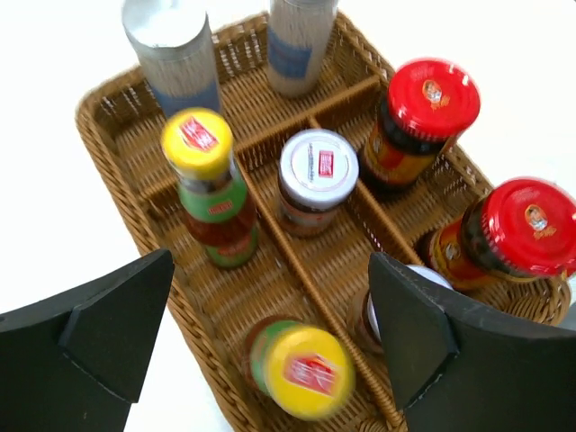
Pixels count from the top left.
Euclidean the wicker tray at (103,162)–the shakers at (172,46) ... 12.6 cm
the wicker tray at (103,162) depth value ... 30.6 cm
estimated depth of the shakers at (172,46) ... 23.7 cm
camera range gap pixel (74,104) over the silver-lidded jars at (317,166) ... 12.0 cm
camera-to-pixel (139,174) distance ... 36.2 cm
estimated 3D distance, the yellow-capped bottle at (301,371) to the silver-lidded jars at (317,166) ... 15.1 cm
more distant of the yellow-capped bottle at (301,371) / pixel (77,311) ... the yellow-capped bottle at (301,371)
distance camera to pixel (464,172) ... 32.6 cm
